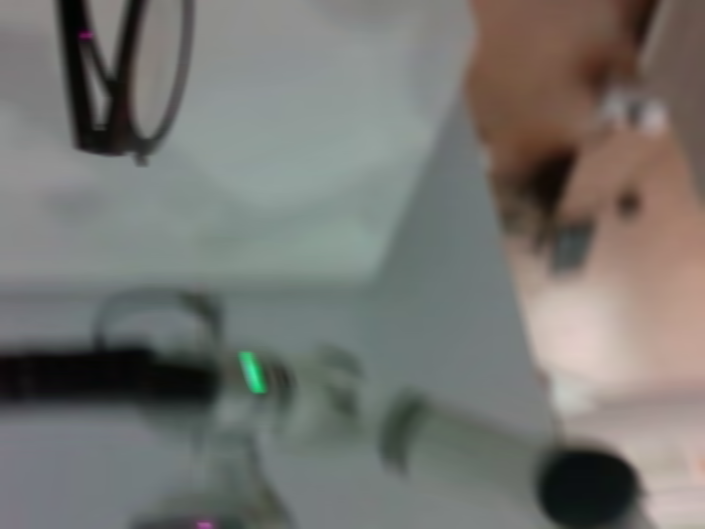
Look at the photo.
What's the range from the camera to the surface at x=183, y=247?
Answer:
0.66 meters, roughly.
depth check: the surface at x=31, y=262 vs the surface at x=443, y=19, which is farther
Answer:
The surface at x=31, y=262, I'd say.
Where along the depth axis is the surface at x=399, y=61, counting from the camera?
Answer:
Somewhere near 0.46 meters.
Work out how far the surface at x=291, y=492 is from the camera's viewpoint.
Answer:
Close to 0.64 meters.
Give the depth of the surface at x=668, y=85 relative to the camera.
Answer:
Maybe 1.17 meters.
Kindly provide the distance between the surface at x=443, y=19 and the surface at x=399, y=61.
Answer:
It comes to 0.04 meters.
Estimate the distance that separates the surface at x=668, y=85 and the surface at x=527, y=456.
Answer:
~1.03 meters
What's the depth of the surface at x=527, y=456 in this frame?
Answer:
Approximately 0.34 meters.
